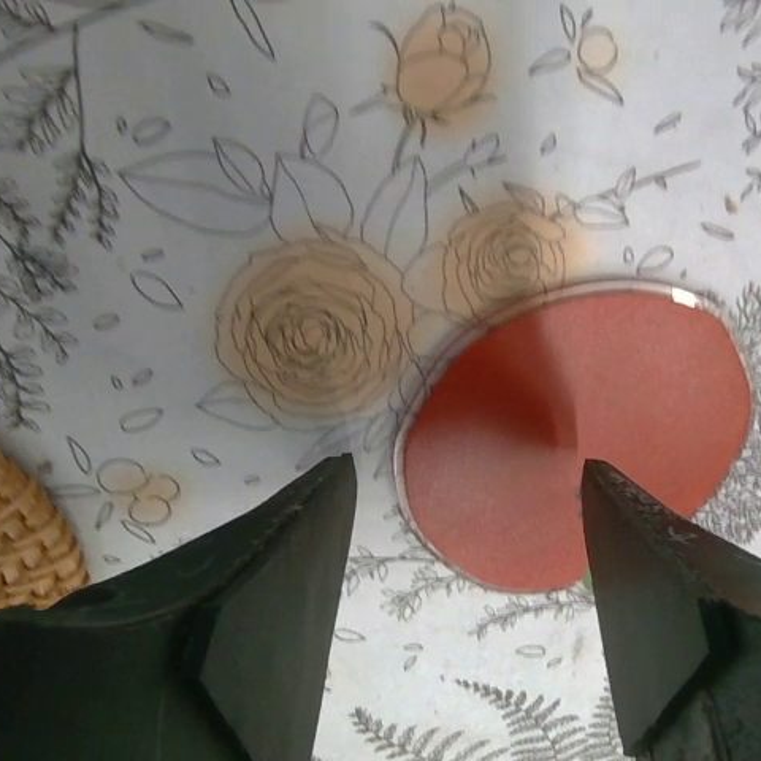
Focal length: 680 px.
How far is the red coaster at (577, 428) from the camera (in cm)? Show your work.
True span: about 8.7 cm
Edge pixels: (415, 524), (732, 341)
Apparent span = sqrt((732 - 415)^2 + (524 - 341)^2) = 366 px
Depth = focal length * true span / apparent span = 680 * 8.7 / 366 = 16.2 cm
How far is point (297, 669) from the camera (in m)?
0.101
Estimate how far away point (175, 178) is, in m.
0.121
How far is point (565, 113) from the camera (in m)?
0.131
